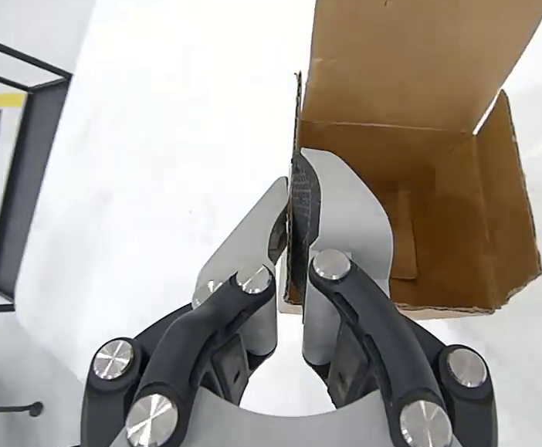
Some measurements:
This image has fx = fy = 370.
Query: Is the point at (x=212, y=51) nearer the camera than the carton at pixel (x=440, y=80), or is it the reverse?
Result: The carton at pixel (x=440, y=80).
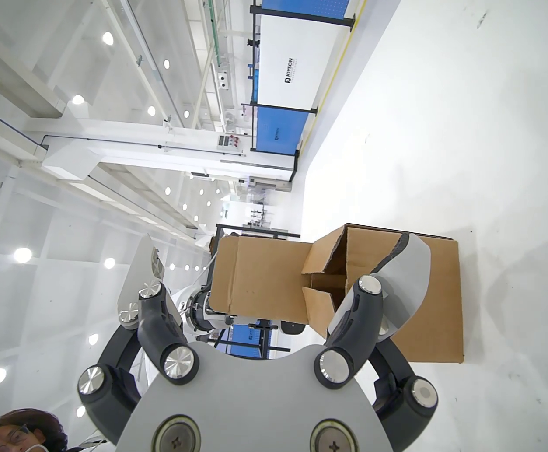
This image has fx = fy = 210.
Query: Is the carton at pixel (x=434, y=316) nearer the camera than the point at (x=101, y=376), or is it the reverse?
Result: The point at (x=101, y=376).
